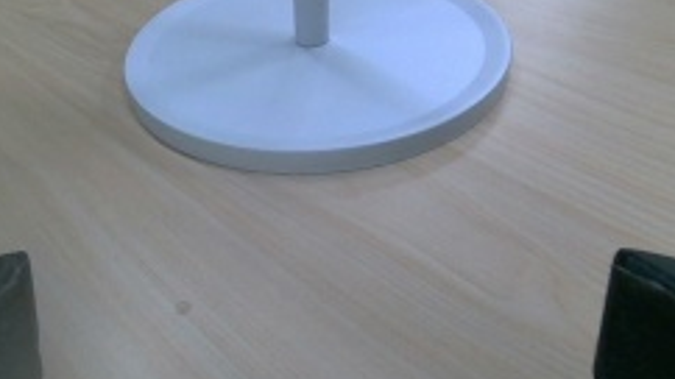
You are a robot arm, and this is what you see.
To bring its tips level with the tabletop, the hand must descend 9cm.
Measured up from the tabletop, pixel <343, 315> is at 0cm.
